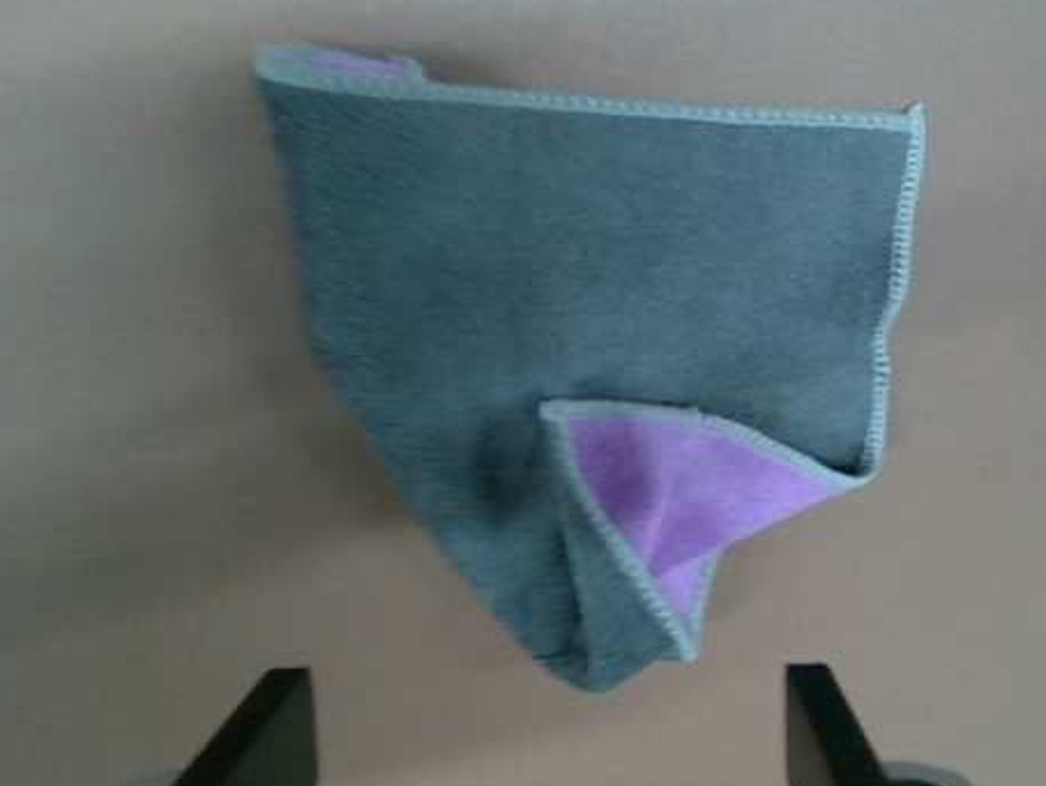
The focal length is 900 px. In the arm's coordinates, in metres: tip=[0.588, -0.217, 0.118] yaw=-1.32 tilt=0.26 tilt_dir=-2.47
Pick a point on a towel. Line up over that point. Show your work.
Towel: pixel (597, 319)
Where the gripper would land: (529, 428)
Offset right in the picture ≈ 0.022 m
Offset up in the picture ≈ 0.033 m
Picture right, in the arm's axes = (cos(yaw), sin(yaw)) = (cos(-1.32), sin(-1.32)) = (0.248, -0.969)
Picture up, in the arm's axes = (-sin(yaw), cos(yaw)) = (0.969, 0.248)
Move = offset right × picture right + offset up × picture up = 0.022 × (0.248, -0.969) + 0.033 × (0.969, 0.248) = (0.037, -0.013) m
New position = tip + move = (0.588, -0.217) + (0.037, -0.013) = (0.625, -0.230) m
Distance to move = √(0.037² + (-0.013)²) = 0.039 m
Lined up already (within 0.02 m)? 0.039 ≥ 0.02, so no
